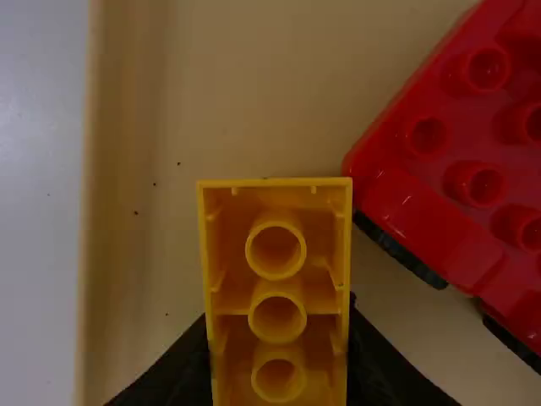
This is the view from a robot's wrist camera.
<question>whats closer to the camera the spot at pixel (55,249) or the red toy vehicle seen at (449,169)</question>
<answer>red toy vehicle seen at (449,169)</answer>
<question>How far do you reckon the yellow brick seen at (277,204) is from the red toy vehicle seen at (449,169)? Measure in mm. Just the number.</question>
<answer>38</answer>
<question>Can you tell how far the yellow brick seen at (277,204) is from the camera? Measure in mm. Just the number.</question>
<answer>79</answer>
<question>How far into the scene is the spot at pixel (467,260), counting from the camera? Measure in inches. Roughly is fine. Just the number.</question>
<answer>3</answer>
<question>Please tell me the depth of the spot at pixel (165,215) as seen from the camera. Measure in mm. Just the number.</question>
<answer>93</answer>
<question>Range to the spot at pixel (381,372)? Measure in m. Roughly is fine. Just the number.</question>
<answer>0.06</answer>
